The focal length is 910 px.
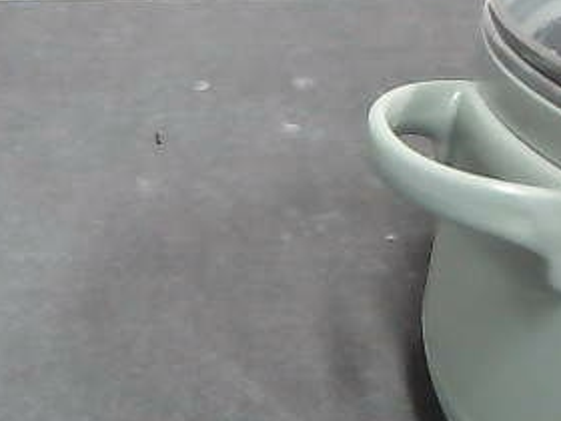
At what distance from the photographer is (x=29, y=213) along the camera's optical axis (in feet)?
1.402

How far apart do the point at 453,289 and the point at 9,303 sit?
0.187m

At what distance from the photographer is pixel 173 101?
55.5 cm

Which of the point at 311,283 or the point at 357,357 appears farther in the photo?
the point at 311,283

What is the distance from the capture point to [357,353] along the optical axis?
0.340m

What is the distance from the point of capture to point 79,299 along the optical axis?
366 mm

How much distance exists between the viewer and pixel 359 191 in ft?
1.499

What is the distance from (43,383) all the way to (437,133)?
16.6cm

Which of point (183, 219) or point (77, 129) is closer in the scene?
point (183, 219)

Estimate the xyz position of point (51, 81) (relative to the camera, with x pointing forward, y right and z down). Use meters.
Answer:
(0.578, -0.144, -0.081)

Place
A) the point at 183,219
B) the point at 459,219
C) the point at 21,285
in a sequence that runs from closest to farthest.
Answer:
the point at 459,219 → the point at 21,285 → the point at 183,219

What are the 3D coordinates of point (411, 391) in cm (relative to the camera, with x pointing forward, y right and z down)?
(32.2, 4.7, 6.5)

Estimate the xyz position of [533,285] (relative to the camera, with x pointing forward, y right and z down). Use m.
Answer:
(0.225, 0.062, 0.019)

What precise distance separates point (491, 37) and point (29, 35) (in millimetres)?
480

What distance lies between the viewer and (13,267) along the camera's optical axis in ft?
1.266

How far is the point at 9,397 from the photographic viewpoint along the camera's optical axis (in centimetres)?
31.2

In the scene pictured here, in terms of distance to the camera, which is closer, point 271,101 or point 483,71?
point 483,71

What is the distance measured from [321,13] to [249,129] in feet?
0.715

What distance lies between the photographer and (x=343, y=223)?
0.428 m

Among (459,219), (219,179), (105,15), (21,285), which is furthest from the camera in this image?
(105,15)

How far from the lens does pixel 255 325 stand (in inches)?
13.95

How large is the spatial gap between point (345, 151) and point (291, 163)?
3.3 cm

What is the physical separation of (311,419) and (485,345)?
81 millimetres
